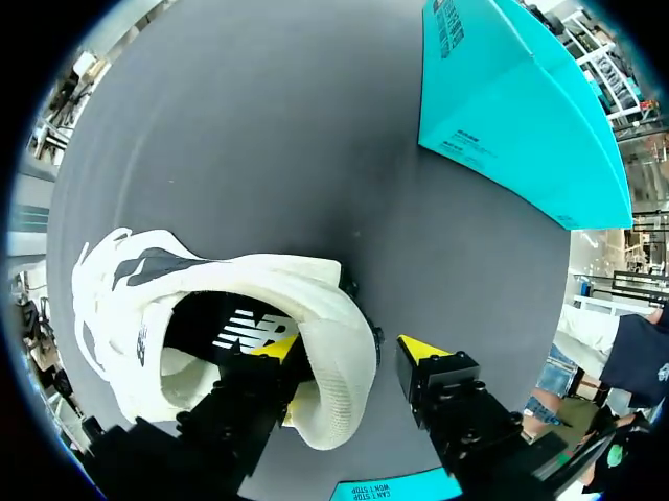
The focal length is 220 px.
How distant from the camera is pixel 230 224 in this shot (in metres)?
0.15

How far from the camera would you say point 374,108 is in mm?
171

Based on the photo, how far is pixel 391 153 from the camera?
0.17 metres

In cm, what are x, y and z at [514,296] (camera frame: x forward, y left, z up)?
(20.5, -19.4, -4.7)

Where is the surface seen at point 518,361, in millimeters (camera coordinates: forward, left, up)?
(215, -235, -147)

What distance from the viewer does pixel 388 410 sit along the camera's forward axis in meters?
0.18

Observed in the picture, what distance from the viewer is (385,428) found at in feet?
0.60

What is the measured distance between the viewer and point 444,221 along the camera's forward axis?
0.18 meters

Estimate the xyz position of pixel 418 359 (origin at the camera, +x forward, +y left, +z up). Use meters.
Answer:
(0.081, -0.028, -0.042)

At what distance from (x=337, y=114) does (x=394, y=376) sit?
0.804ft

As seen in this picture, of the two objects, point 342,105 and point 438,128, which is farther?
point 342,105

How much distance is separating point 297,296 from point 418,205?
13.7 cm

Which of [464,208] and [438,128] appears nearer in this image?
[438,128]

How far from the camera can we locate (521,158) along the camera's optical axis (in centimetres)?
13.1

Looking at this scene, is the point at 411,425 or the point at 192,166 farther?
the point at 411,425

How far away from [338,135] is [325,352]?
0.549 ft

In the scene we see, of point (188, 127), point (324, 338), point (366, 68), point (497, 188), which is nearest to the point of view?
point (324, 338)

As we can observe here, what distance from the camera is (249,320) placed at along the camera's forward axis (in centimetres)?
12.4

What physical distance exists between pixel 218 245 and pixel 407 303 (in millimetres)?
163

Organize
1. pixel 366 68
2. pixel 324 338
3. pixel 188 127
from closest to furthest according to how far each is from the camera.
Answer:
pixel 324 338 < pixel 188 127 < pixel 366 68

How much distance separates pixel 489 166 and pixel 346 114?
5.65 inches

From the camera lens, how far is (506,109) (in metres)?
0.09

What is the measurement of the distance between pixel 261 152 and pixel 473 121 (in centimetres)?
16.5
